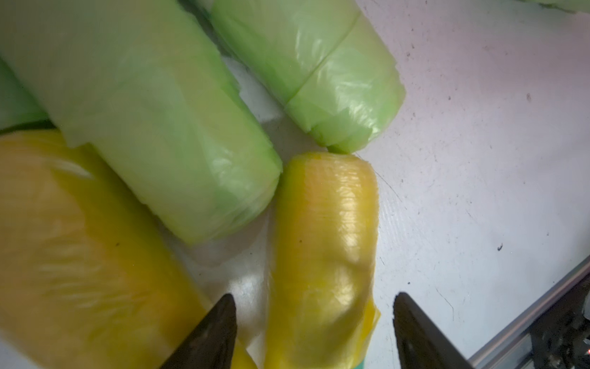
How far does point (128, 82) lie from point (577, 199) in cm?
37.2

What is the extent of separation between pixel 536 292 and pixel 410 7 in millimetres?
273

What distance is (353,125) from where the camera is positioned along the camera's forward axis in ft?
0.309

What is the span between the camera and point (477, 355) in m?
0.202

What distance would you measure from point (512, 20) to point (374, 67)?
0.177m

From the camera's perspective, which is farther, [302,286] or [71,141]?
[302,286]

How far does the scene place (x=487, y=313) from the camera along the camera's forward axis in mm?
200

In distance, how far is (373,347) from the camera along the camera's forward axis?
16.6 cm

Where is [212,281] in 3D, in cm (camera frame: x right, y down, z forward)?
(-4.1, 4.6, 12.7)

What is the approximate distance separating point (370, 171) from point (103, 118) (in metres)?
0.093

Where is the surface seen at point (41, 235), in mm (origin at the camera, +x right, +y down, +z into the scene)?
(-70, 13, 72)

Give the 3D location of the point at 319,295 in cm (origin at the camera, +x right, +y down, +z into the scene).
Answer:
(1.0, 4.2, 9.7)

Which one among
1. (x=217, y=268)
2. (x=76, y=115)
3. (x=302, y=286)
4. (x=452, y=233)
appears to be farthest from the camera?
(x=452, y=233)

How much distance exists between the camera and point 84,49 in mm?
64

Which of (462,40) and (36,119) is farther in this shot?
(462,40)

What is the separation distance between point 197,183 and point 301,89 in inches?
1.93

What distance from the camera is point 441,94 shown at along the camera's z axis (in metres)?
0.155

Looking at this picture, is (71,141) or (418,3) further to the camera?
(418,3)

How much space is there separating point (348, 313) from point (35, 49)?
126mm

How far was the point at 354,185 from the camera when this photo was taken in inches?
3.82

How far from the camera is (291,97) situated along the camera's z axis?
9.4 cm

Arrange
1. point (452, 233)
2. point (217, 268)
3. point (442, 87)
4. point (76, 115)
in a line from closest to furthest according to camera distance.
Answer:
point (76, 115)
point (217, 268)
point (442, 87)
point (452, 233)

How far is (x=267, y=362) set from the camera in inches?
4.49
